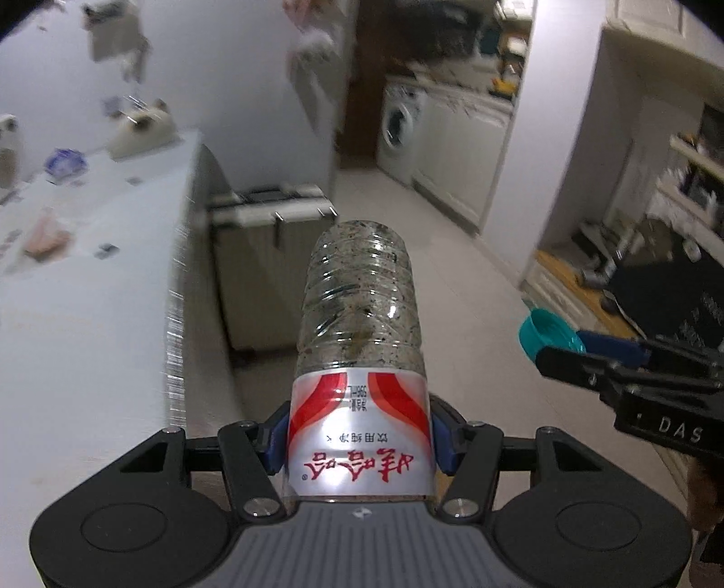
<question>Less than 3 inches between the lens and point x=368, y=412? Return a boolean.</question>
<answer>false</answer>
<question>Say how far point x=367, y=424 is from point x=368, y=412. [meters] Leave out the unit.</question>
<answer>0.004</answer>
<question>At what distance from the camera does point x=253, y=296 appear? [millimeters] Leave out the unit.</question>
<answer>940</answer>
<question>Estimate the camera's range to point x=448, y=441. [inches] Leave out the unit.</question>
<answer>4.0</answer>
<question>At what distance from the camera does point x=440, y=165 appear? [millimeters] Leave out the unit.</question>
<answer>2059</answer>
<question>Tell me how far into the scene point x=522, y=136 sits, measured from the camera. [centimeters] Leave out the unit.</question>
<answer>136.1</answer>
